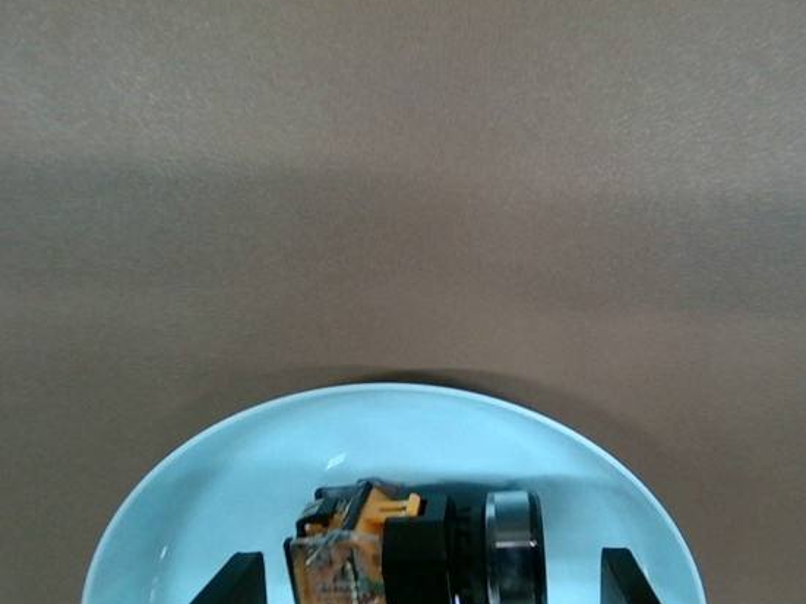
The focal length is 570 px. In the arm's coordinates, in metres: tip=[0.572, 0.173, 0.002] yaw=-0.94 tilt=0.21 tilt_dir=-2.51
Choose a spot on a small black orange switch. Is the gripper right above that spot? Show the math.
Small black orange switch: at (416, 565)
Where the gripper would land: (437, 561)
Gap right in the picture ≈ -0.004 m
Gap up in the picture ≈ 0.012 m
Picture right, in the arm's axes = (cos(yaw), sin(yaw)) = (cos(-0.94), sin(-0.94)) = (0.590, -0.808)
Picture up, in the arm's axes = (-sin(yaw), cos(yaw)) = (0.808, 0.590)
Move = gap right · picture right + gap up · picture up = -0.004 · (0.590, -0.808) + 0.012 · (0.808, 0.590) = (0.007, 0.010) m
Goal = tip + move = (0.572, 0.173) + (0.007, 0.010) = (0.579, 0.183) m
Distance to move = √(0.007² + 0.010²) = 0.012 m
Lined up (within 0.02 m)? 0.012 < 0.02, so yes
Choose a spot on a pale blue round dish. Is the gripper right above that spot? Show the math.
Pale blue round dish: at (161, 530)
Where the gripper would land: (437, 561)
Gap right in the picture ≈ -0.083 m
Gap up in the picture ≈ 0.006 m
Picture right, in the arm's axes = (cos(yaw), sin(yaw)) = (cos(-0.94), sin(-0.94)) = (0.590, -0.808)
Picture up, in the arm's axes = (-sin(yaw), cos(yaw)) = (0.808, 0.590)
Move = gap right · picture right + gap up · picture up = -0.083 · (0.590, -0.808) + 0.006 · (0.808, 0.590) = (-0.044, 0.071) m
Goal = tip + move = (0.572, 0.173) + (-0.044, 0.071) = (0.528, 0.244) m
Distance to move = √((-0.044)² + 0.071²) = 0.084 m
Lined up (within 0.02 m)? 0.084 ≥ 0.02, so no
